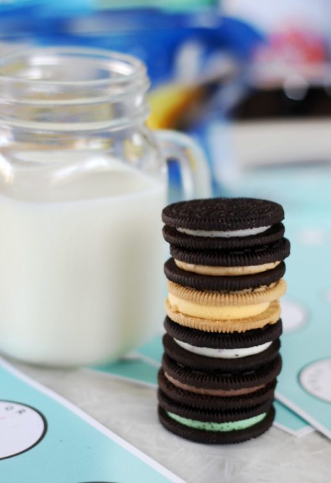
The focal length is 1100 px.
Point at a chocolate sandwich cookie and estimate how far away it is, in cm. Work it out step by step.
Location: (225, 221)
Opposite edges: (163, 221), (279, 222)
Apparent size = √((279 - 163)² + (222 - 221)²) = 116 px
Actual size ≈ 4.3 cm
Depth = focal length × actual size / apparent size = 1100 × 4.3 / 116 = 40.8 cm
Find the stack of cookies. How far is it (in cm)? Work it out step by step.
Location: (222, 318)
Opposite edges: (214, 442), (229, 198)
Apparent size = √((229 - 214)² + (442 - 198)²) = 244 px
Actual size ≈ 9.2 cm
Depth = focal length × actual size / apparent size = 1100 × 9.2 / 244 = 41.5 cm
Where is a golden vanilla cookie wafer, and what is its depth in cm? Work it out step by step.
Location: (229, 296)
Opposite edges: (171, 293), (284, 292)
Apparent size = √((284 - 171)² + (293 - 292)²) = 113 px
Actual size ≈ 4.2 cm
Depth = focal length × actual size / apparent size = 1100 × 4.2 / 113 = 40.9 cm
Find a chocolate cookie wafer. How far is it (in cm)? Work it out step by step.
Location: (215, 422)
Opposite edges: (160, 418), (270, 424)
Apparent size = √((270 - 160)² + (424 - 418)²) = 110 px
Actual size ≈ 4.3 cm
Depth = focal length × actual size / apparent size = 1100 × 4.3 / 110 = 43.0 cm
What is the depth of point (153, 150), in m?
0.495
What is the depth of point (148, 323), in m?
0.492
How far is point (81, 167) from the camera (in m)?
0.464
